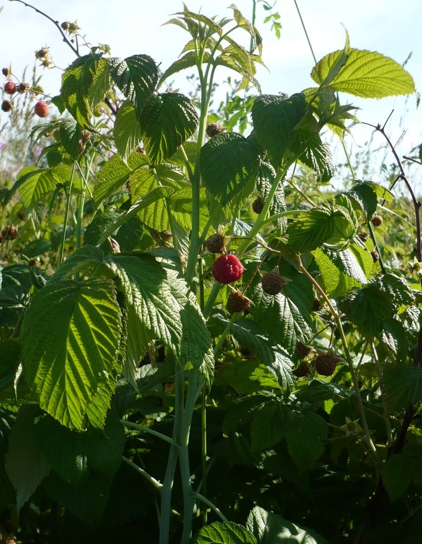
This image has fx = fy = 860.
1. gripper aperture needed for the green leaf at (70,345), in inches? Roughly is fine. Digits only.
2
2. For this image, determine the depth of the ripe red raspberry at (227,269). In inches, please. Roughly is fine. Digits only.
18
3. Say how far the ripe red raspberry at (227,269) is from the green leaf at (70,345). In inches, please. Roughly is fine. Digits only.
4
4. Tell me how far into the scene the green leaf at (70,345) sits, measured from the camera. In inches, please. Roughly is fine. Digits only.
16
